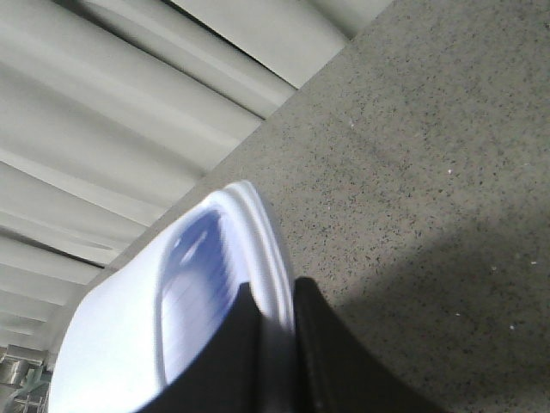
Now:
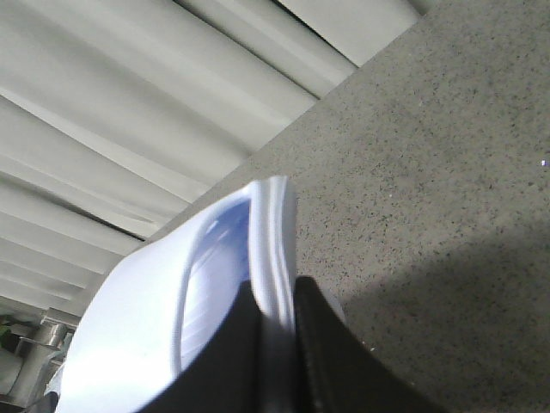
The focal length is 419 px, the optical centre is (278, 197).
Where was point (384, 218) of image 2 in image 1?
[324, 229]
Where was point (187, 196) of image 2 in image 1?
[144, 220]
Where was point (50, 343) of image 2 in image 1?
[11, 381]
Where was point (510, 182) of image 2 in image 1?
[424, 191]
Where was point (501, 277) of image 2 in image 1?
[419, 276]
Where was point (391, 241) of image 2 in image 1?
[330, 250]
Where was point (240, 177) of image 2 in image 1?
[195, 198]
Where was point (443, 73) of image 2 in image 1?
[368, 93]
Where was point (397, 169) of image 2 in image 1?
[333, 183]
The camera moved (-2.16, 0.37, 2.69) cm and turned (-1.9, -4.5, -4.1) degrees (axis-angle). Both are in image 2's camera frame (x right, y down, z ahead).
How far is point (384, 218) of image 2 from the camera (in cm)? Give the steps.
In image 1: (324, 229)
Lens distortion: small
Without the rotation = (324, 229) rotated by (1.9, 4.5, 4.1) degrees = (356, 220)
Parallax in x = 356 − 384 = -28 px
Pixels from centre = 356 − 278 = 78 px
Depth = (focal length × move right − pixels from centre × move ahead) / parallax = (419 × (-2.16) − 78 × 2.69) / (-28) = (-905.04 − 209.82) / (-28) = -1114.86 / (-28) = 39.8 cm
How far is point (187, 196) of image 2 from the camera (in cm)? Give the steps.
In image 1: (144, 220)
Lens distortion: small
Without the rotation = (144, 220) rotated by (1.9, 4.5, 4.1) degrees = (179, 197)
Parallax in x = 179 − 187 = -8 px, too small to triangulate
Estimated depth ≈ 82.5 cm
